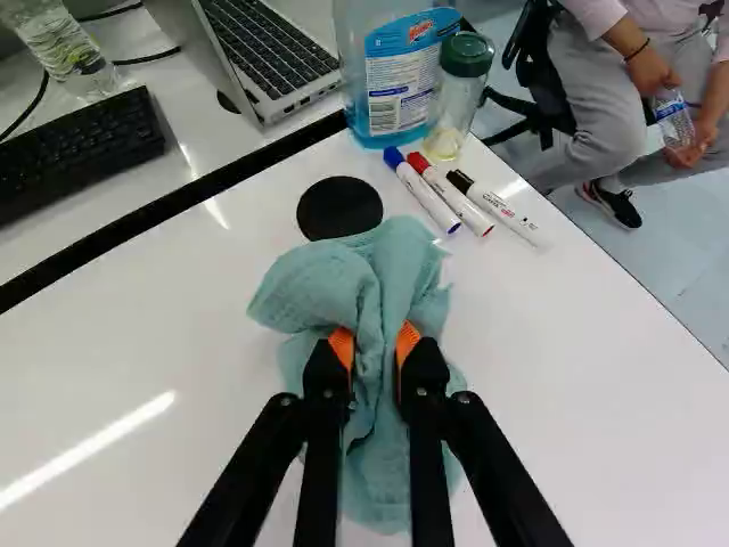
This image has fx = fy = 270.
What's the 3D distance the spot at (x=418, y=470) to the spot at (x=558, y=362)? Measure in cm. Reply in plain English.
Straight-line distance, the spot at (x=418, y=470) to the spot at (x=558, y=362): 19.9 centimeters.
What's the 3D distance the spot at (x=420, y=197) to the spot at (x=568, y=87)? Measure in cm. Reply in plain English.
Straight-line distance, the spot at (x=420, y=197) to the spot at (x=568, y=87): 85.2 centimeters.
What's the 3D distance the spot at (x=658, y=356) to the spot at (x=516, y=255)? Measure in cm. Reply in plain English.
Straight-line distance, the spot at (x=658, y=356) to the spot at (x=516, y=255): 14.7 centimeters.
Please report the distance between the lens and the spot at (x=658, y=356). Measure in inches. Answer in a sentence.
The spot at (x=658, y=356) is at a depth of 9.2 inches.
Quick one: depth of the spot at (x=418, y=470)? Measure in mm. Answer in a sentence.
The spot at (x=418, y=470) is at a depth of 93 millimeters.
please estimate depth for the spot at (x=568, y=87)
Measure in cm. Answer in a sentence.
Measured from the camera, the spot at (x=568, y=87) is 76.7 centimeters away.
